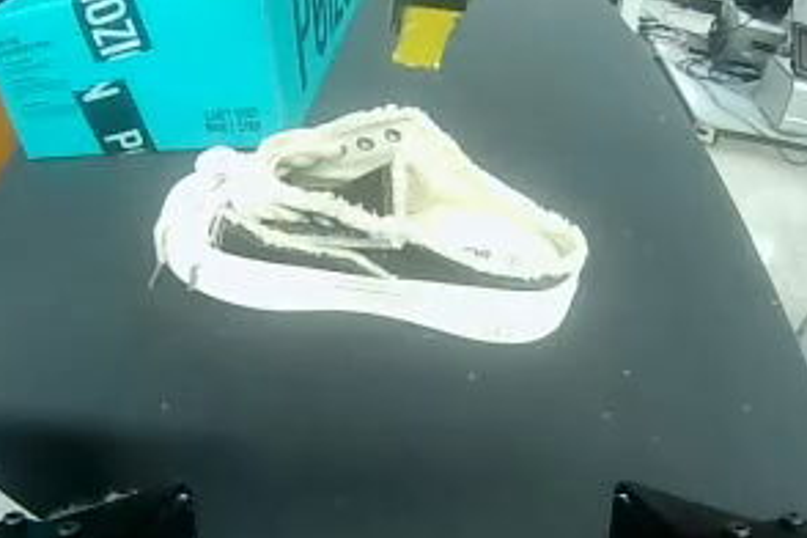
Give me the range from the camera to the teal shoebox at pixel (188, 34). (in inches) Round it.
Somewhere near 15 inches.
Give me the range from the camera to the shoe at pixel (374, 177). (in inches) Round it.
Somewhere near 13 inches.
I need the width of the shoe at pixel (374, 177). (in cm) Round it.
12 centimeters wide.
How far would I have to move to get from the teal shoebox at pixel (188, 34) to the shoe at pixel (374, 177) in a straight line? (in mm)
Somewhere around 200 millimeters.
